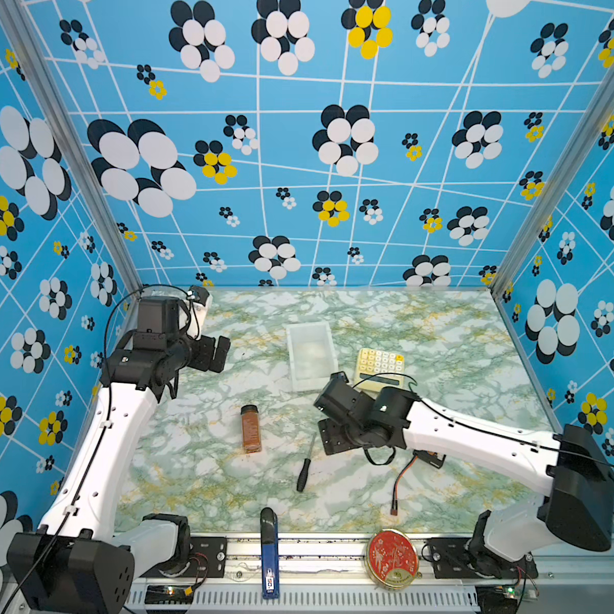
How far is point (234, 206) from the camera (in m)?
1.04
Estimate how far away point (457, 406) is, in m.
0.96
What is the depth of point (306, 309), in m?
1.17
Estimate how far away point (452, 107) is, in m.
0.85
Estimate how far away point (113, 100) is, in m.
0.83
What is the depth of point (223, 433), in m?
0.92
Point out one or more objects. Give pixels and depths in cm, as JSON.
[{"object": "blue black utility knife", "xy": [268, 520], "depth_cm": 75.9}, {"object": "red round tin", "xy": [393, 556], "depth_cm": 71.8}, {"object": "brown spice bottle", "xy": [250, 418], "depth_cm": 91.0}]
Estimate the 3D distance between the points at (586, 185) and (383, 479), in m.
0.84
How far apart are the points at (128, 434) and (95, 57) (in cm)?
77.8
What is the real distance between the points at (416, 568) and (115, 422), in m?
0.61
